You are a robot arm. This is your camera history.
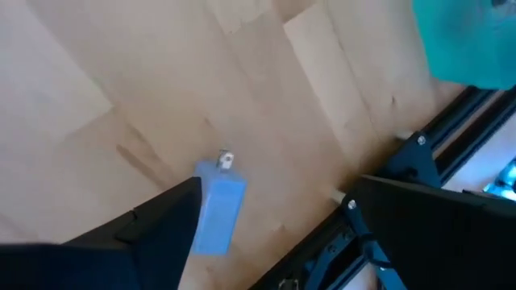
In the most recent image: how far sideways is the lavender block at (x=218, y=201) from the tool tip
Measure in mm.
37 millimetres to the left.
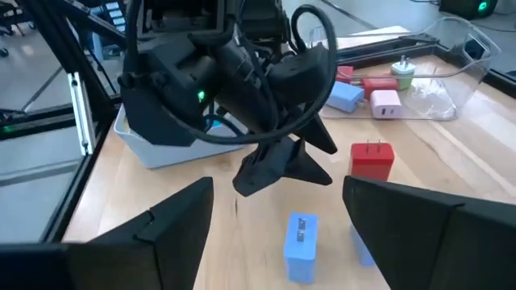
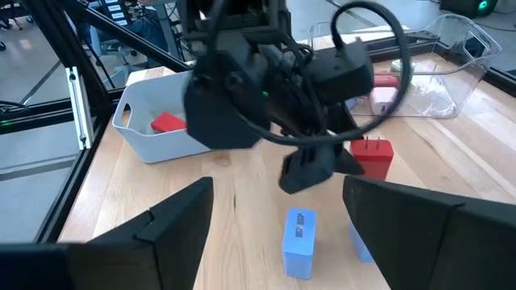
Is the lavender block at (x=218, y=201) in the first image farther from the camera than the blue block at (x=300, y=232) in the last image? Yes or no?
No.
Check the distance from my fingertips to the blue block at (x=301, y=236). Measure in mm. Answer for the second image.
Approx. 152 millimetres.
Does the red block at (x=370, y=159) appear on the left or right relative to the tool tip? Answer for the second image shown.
Right.
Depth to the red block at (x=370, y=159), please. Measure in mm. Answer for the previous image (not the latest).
Approx. 305 millimetres.
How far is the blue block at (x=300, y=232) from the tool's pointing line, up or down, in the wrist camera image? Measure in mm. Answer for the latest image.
106 millimetres down.
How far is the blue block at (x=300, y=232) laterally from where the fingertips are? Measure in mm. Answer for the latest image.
29 millimetres to the right.
